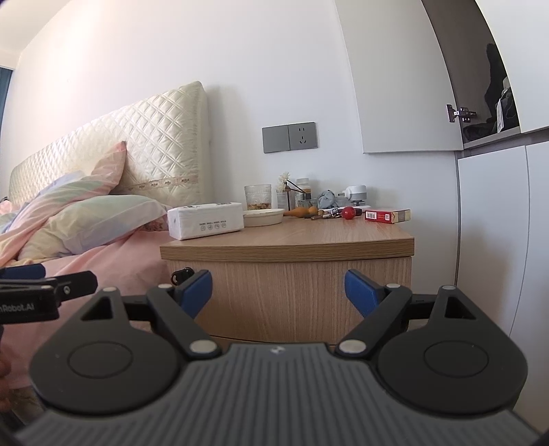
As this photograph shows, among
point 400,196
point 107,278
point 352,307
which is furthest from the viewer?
point 400,196

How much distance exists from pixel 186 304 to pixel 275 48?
89.8 cm

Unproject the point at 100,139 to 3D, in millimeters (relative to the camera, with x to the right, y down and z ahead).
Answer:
(-708, -291, 805)

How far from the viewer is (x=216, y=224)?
0.47 metres

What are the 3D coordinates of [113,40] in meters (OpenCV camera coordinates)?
(-0.861, -0.896, 0.889)

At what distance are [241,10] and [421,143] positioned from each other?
2.708 ft

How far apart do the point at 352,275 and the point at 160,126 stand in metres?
0.80

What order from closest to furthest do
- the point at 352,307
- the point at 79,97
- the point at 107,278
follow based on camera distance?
the point at 352,307
the point at 107,278
the point at 79,97

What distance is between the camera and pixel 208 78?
815 mm

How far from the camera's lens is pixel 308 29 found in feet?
2.37

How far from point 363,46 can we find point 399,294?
33.59 inches

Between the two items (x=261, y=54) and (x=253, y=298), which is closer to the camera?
(x=253, y=298)

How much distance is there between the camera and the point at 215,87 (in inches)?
32.02

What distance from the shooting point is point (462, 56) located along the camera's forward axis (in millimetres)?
586

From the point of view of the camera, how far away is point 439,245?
27.87 inches

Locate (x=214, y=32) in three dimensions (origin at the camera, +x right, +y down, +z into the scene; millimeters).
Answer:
(-247, -698, 790)

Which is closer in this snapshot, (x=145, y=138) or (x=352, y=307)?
(x=352, y=307)

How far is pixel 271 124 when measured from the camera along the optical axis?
78.9cm

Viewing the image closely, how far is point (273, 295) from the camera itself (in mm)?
361

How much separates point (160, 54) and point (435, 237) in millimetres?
1260

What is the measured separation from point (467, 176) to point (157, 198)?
95.2 centimetres

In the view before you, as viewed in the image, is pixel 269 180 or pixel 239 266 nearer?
pixel 239 266

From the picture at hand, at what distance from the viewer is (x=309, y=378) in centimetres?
4.6
